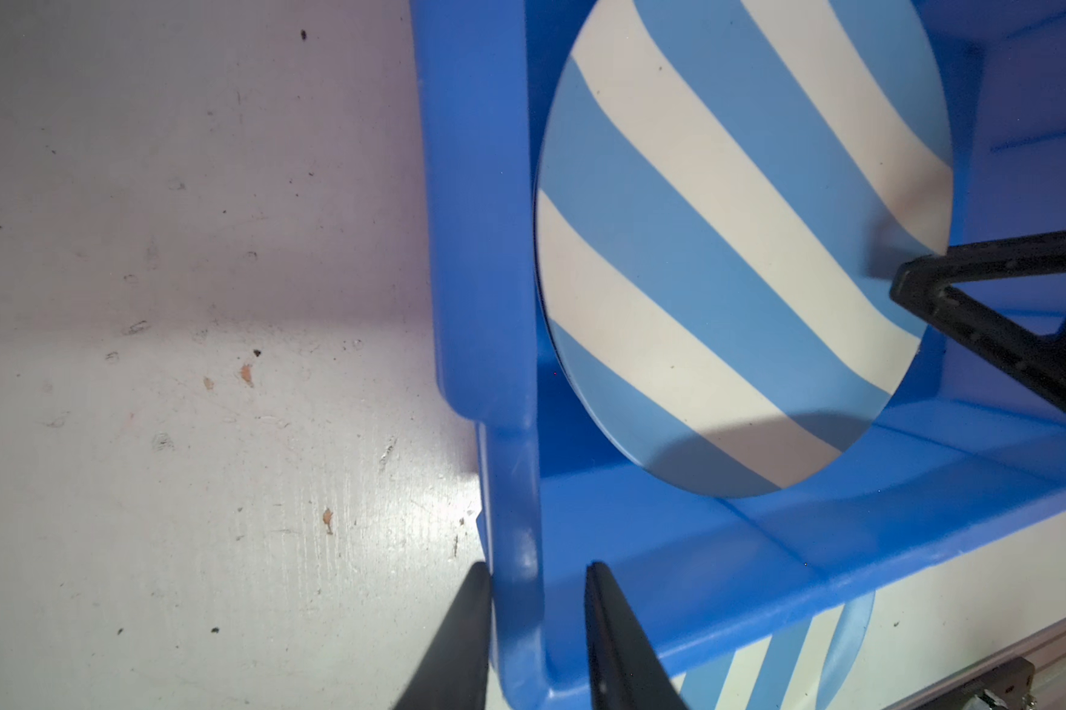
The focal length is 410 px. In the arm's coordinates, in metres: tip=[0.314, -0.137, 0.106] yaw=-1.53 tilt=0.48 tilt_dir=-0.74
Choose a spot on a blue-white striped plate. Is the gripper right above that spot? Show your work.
Blue-white striped plate: pixel (748, 152)
Spot straight below the gripper: (535, 591)
Gap right in the image: about 0.092 m
Gap up in the image: about 0.110 m
Image right, in the arm's axes = (cos(yaw), sin(yaw)) = (cos(-1.53), sin(-1.53)) = (0.041, -0.999)
Image up, in the arm's axes = (-sin(yaw), cos(yaw)) = (0.999, 0.041)
Move = gap right * image right + gap up * image up = 0.092 * (0.041, -0.999) + 0.110 * (0.999, 0.041) = (0.114, -0.087) m
New position = tip + move = (0.314, -0.137) + (0.114, -0.087) = (0.428, -0.224) m
Distance to move = sqrt(0.114^2 + (-0.087)^2) = 0.143 m
Lined up (within 0.02 m)? 0.143 >= 0.02, so no
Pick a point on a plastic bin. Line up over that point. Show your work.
Plastic bin: pixel (970, 460)
Spot straight below the gripper: (535, 591)
Gap right in the image: about 0.236 m
Gap up in the image: about -0.011 m (measured in the arm's xy plane; from this camera angle, the point appears above the landing spot)
Image right, in the arm's axes = (cos(yaw), sin(yaw)) = (cos(-1.53), sin(-1.53)) = (0.041, -0.999)
Image up, in the arm's axes = (-sin(yaw), cos(yaw)) = (0.999, 0.041)
Move = gap right * image right + gap up * image up = 0.236 * (0.041, -0.999) + (-0.011) * (0.999, 0.041) = (-0.001, -0.236) m
New position = tip + move = (0.314, -0.137) + (-0.001, -0.236) = (0.313, -0.373) m
Distance to move = sqrt((-0.001)^2 + (-0.236)^2) = 0.236 m
Lined up to begin with (within 0.02 m)? 0.236 >= 0.02, so no
